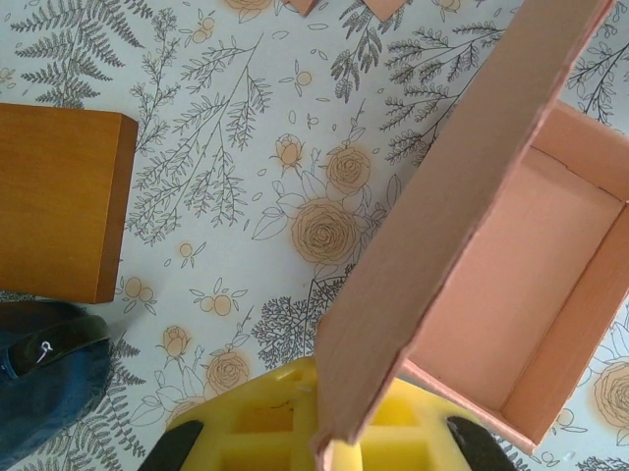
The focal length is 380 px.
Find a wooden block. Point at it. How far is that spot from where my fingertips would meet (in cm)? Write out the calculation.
Where the fingertips would meet: pixel (325, 376), depth ≈ 9.4 cm
Wooden block: pixel (59, 202), depth ≈ 23.7 cm
Ahead = object depth − fingertip depth = 23.7 − 9.4 = 14.3 cm
Right of the fingertips ≈ -16.4 cm
Down from the fingertips ≈ -5.5 cm
Distance = √(ahead² + right² + down²) = √(14.3² + (-16.4)² + (-5.5)²) = 22.4 cm
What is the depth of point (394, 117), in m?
0.234
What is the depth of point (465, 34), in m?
0.232
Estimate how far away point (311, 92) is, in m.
0.241
